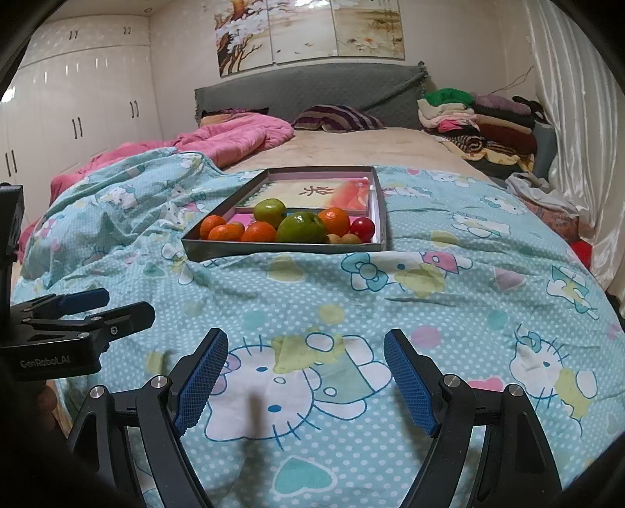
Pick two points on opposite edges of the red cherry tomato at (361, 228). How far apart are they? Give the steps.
Real span ~ 2.7 cm
Edges: (350, 226), (374, 232)
Span in the image = sqrt((374 - 350)**2 + (232 - 226)**2) = 25 px
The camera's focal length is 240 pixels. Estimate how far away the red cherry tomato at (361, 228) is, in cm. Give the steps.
Distance from the camera = focal length * real span / span in the image = 240 * 2.7 / 25 = 25.9 cm
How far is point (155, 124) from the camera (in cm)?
209.0
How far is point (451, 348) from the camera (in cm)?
14.2
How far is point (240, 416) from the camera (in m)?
0.122
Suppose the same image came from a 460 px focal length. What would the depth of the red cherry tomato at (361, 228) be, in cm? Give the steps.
Distance from the camera = focal length * real span / span in the image = 460 * 2.7 / 25 = 49.7 cm
